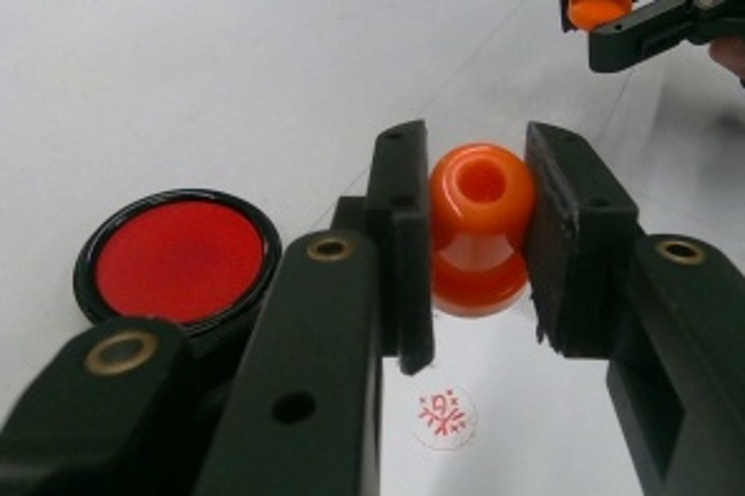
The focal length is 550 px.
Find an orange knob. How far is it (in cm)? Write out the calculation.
Position in the image: (479, 177)
Endpoints: (483, 144), (483, 313)
Apparent span = 313 - 144 = 169 px
Actual span ~ 3.1 cm
Distance from the camera = focal length * actual span / apparent span = 550 * 3.1 / 169 = 10.1 cm
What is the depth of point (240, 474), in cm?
4.3
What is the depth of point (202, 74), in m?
0.29
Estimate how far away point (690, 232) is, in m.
0.27
